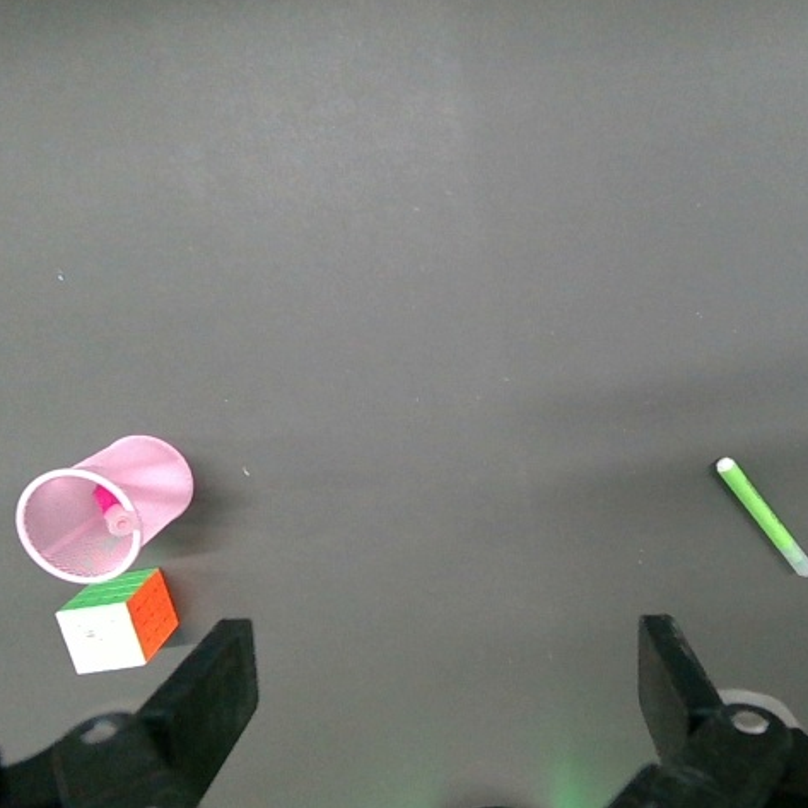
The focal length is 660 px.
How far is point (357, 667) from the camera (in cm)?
61.7
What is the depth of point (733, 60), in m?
0.480
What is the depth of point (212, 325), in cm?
53.6
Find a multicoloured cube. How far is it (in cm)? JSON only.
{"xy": [115, 624], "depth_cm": 53.9}
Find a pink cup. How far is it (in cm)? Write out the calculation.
Position in the image: (84, 516)
Edges: (84, 459), (131, 562)
Size in pixels = sqrt((131 - 84)^2 + (562 - 459)^2) = 113 px
True size: about 8.3 cm
Distance = focal length * true size / size in pixels = 660 * 8.3 / 113 = 48.5 cm
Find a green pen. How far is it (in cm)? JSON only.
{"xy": [730, 470], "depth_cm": 54.9}
